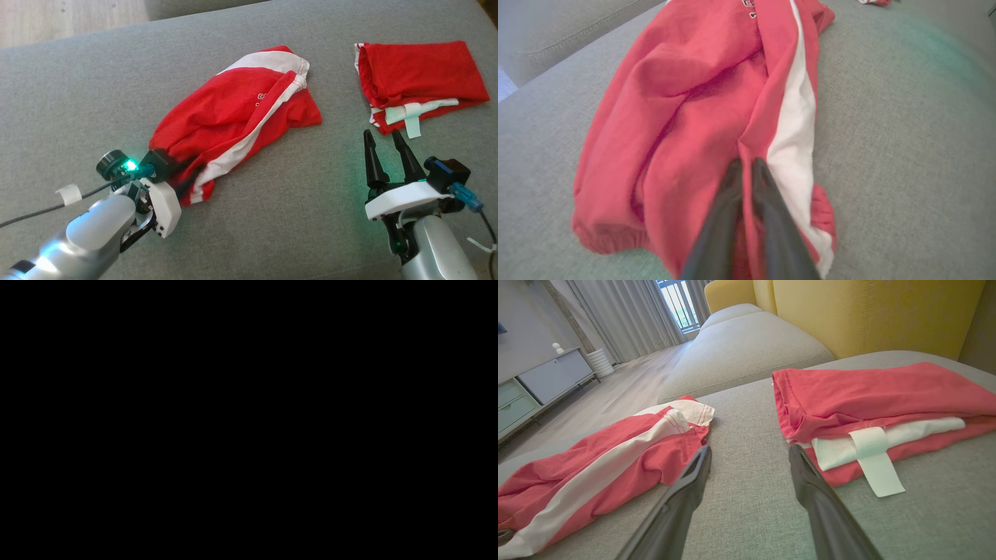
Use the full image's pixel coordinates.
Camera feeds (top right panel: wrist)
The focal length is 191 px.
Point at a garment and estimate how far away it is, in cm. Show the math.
Location: (685, 116)
Endpoints: (585, 140), (813, 140)
Apparent size = 813 - 585 = 228 px
True size: about 13.2 cm
Distance = focal length * true size / apparent size = 191 * 13.2 / 228 = 11.1 cm
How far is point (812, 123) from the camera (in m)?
0.113
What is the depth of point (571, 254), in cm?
9.9
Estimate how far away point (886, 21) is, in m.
0.220
